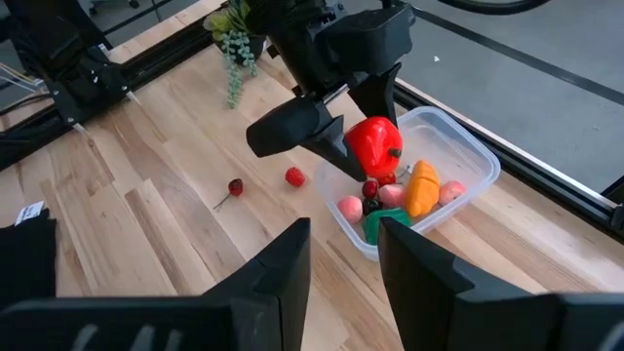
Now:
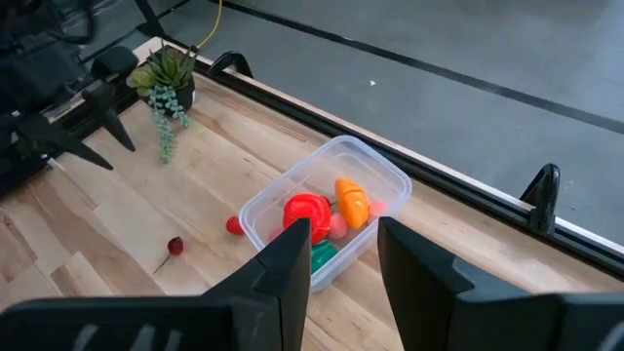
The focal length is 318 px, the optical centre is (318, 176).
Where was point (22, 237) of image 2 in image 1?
[103, 159]
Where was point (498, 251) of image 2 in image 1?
[567, 243]
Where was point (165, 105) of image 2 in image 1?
[237, 51]
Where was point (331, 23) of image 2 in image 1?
out of view
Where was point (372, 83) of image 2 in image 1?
[436, 59]
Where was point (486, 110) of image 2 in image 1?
[559, 102]
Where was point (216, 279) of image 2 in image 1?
[271, 223]
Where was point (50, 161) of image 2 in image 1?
[128, 93]
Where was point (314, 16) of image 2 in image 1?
out of view
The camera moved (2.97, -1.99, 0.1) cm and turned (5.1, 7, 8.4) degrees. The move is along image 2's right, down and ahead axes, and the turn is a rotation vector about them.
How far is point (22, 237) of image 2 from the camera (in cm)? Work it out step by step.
In image 1: (103, 159)
Lens distortion: small
Without the rotation = (103, 159) rotated by (-5.1, -7, -8.4) degrees = (42, 225)
Shift in x = 42 − 22 = 20 px
Pixels from centre = 42 − 318 = -276 px
Depth = (focal length × move right − pixels from centre × move ahead) / shift = (318 × 2.97 − (-276) × 0.1) / 20 = (944.46 − (-27.6)) / 20 = 972.06 / 20 = 48.6 cm
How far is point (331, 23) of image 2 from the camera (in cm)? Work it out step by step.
In image 1: out of view, so can't triangulate
Estimated depth ≈ 250.7 cm
